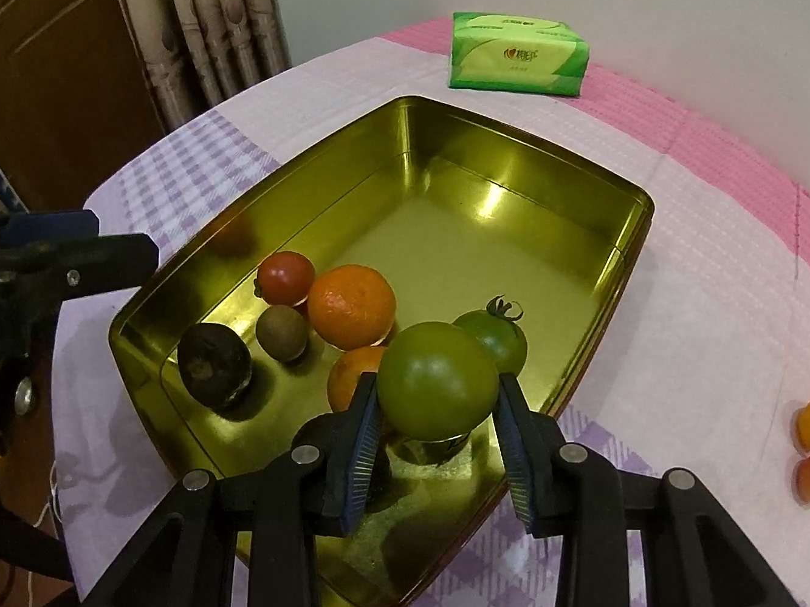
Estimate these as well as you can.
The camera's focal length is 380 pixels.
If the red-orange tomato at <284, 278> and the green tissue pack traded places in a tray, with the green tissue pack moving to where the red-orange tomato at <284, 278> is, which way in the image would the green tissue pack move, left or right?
left

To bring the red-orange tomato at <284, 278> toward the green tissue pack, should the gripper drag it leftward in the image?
no

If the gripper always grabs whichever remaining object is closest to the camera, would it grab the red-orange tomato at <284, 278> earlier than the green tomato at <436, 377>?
no

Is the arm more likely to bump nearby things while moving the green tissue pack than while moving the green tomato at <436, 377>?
yes

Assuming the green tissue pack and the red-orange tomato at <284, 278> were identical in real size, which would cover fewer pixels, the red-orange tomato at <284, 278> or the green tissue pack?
the green tissue pack

